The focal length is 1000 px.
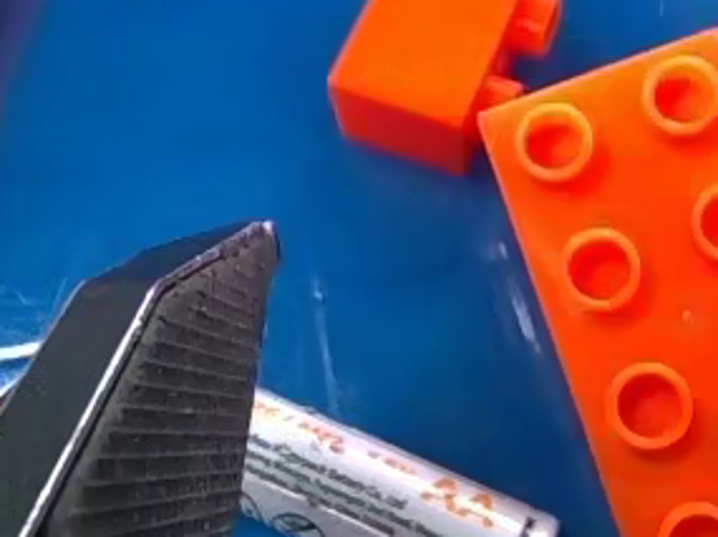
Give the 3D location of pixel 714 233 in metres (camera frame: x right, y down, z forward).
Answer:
(0.039, -0.004, 0.106)

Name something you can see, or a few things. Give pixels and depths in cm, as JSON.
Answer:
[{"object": "battery", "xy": [401, 515], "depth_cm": 10.6}, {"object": "orange brick", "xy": [704, 321], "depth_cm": 10.3}]

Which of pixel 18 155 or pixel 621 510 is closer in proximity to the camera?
pixel 621 510

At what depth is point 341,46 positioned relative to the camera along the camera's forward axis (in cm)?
14.0

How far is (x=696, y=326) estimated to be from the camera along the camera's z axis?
104 mm

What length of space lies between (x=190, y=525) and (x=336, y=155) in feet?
0.210

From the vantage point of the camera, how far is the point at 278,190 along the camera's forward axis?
0.434 ft

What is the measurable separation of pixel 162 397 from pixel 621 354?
0.167 feet

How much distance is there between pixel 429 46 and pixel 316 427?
4.9cm

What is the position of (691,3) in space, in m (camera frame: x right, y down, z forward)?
(0.049, -0.039, 0.140)

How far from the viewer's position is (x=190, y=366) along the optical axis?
0.269ft

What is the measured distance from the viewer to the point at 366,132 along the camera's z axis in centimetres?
13.1

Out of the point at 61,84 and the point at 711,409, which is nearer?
the point at 711,409

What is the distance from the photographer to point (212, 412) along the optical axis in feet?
0.286

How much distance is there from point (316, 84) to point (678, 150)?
0.173 feet

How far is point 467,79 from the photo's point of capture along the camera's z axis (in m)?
0.123

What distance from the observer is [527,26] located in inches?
5.09
